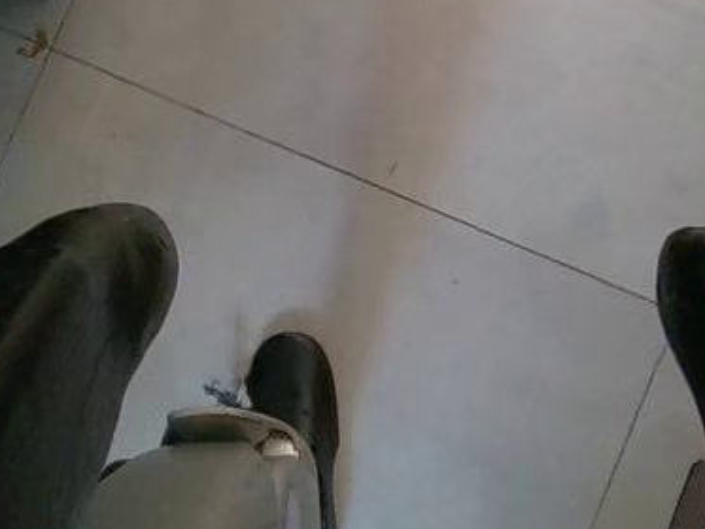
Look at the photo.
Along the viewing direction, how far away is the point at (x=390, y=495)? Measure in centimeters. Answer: 65.5
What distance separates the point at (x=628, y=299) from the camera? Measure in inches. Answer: 24.9
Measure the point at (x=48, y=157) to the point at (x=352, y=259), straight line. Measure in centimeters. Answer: 27.1
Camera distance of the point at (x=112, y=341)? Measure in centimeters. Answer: 8.6
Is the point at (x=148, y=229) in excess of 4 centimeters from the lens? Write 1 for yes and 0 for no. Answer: 1
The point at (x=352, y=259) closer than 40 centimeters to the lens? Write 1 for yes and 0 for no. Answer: 0
